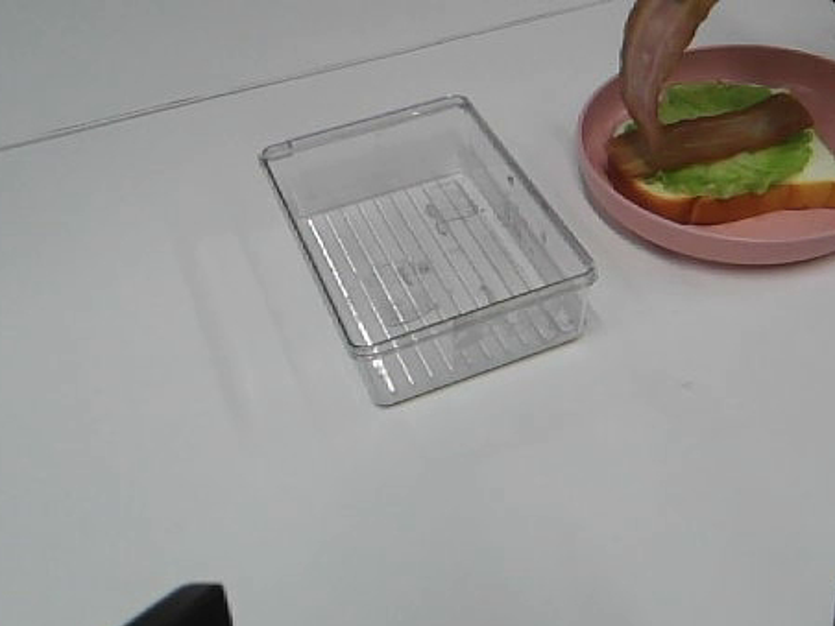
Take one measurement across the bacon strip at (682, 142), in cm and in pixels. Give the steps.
Physical size ≈ 12.7 cm
Edge pixels: (611, 160), (808, 111)
Size in pixels = √((808 − 611)² + (160 − 111)²) = 203 px
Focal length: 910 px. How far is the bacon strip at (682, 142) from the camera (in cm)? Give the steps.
Distance from the camera = focal length × physical size / size in pixels = 910 × 12.7 / 203 = 56.9 cm
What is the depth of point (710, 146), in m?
0.56
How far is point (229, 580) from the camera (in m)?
0.41
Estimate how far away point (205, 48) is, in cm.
72.1
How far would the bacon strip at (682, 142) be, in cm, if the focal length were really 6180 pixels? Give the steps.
Distance from the camera = focal length × physical size / size in pixels = 6180 × 12.7 / 203 = 386.6 cm
